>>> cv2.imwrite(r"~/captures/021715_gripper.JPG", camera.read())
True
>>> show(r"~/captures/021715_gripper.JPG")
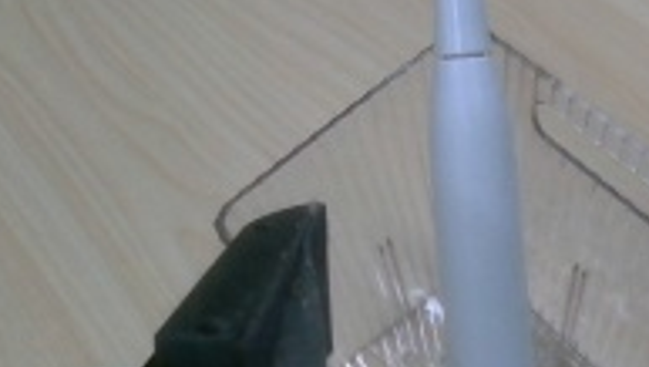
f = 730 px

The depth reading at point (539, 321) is 26 centimeters.
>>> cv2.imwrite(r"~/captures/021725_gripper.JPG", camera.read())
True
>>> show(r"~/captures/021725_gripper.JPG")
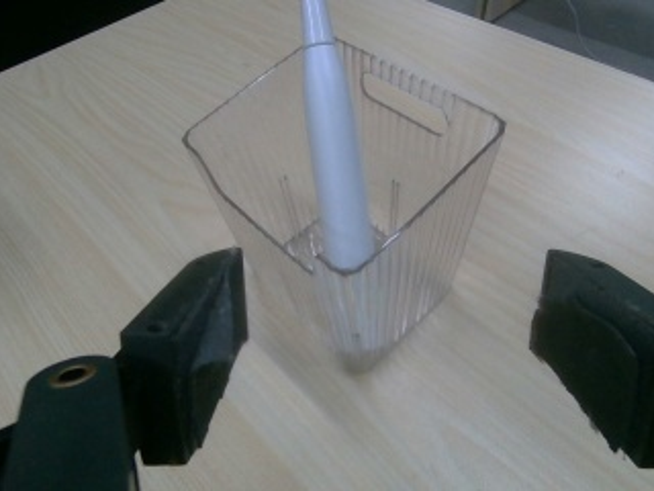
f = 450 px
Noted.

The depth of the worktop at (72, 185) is 34 centimeters.
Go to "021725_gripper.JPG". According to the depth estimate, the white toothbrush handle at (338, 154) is 21 centimeters from the camera.
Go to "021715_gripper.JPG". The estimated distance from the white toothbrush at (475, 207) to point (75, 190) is 22 centimeters.
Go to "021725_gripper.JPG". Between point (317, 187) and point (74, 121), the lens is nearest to point (317, 187).
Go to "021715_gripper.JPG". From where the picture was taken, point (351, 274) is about 24 centimeters away.
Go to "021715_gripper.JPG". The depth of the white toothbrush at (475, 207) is 19 centimeters.
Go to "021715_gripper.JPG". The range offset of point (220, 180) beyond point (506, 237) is 15 centimeters.
